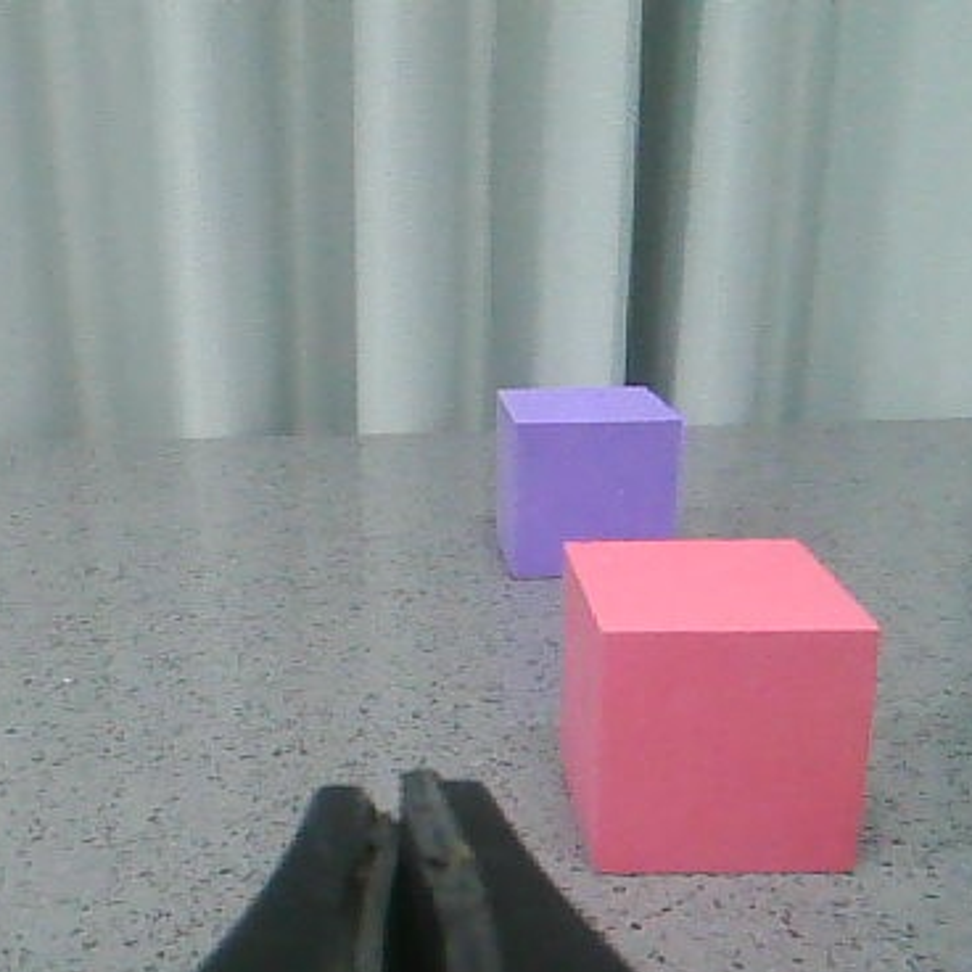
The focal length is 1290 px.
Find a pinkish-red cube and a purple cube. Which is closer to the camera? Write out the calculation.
Pinkish-red cube: pixel (722, 659), depth ≈ 27.7 cm
Purple cube: pixel (587, 455), depth ≈ 46.7 cm
Comparison: 27.7 < 46.7
Closer to the camera: pinkish-red cube
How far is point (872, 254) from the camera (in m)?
0.694
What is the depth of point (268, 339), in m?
0.693
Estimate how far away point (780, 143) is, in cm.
66.9
